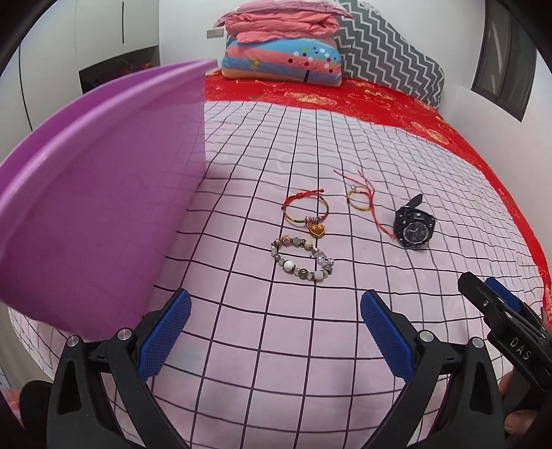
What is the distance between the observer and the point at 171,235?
0.24 m

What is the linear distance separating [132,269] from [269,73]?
3.599 feet

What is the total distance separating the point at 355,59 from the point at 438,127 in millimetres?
856

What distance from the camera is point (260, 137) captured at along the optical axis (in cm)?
43.2

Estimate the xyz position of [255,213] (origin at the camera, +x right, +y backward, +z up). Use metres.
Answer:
(-0.028, -0.283, 0.023)

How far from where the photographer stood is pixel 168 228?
22.6 centimetres

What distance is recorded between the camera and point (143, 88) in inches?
3.77

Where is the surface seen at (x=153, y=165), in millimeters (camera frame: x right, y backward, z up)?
(-111, -162, 59)

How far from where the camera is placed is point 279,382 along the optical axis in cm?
15.7

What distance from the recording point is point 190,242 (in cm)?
24.4

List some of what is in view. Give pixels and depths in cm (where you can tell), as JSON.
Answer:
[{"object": "black watch", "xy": [413, 226], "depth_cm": 25.6}, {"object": "gold charm", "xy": [317, 231], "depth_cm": 27.3}, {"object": "purple bin", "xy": [100, 207], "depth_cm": 10.2}, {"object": "beaded bracelet", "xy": [302, 259]}, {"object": "checked sheet", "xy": [262, 349], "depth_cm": 17.8}, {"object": "thinner string bracelet", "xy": [361, 199]}]

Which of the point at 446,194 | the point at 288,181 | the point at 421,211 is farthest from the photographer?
the point at 446,194

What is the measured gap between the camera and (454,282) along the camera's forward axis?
22.8 cm

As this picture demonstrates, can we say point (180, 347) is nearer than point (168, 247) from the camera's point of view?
Yes

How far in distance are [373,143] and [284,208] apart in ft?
1.19

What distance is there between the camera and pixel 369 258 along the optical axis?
252 mm

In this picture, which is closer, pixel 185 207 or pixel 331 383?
pixel 331 383

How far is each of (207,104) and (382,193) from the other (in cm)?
60.7
